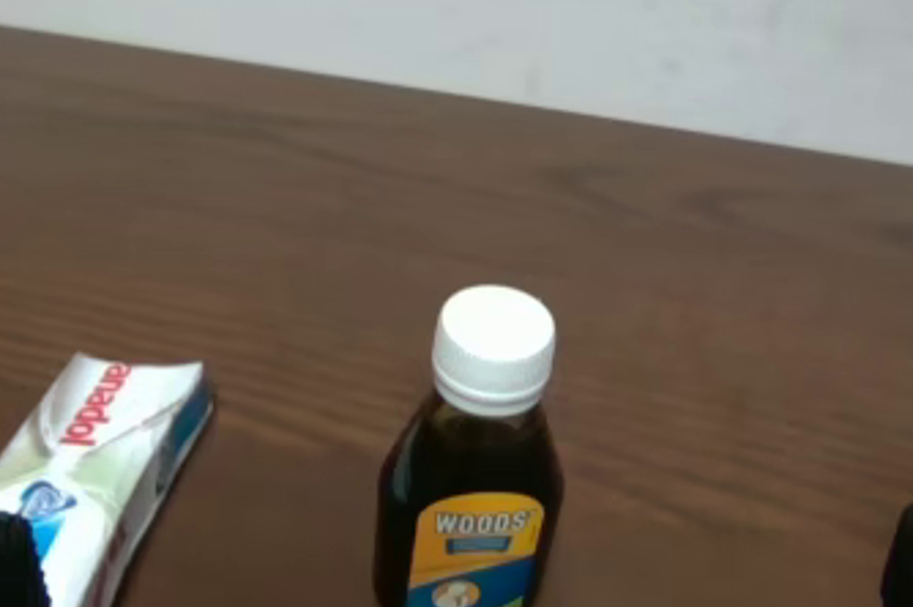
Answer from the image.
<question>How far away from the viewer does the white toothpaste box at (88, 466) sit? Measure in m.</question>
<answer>0.273</answer>
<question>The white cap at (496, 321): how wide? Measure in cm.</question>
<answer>2.8</answer>
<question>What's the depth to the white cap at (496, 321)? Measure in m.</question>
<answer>0.221</answer>
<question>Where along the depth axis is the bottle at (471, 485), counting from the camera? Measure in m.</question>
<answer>0.232</answer>
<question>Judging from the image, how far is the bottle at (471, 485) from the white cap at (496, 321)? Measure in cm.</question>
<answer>4.5</answer>
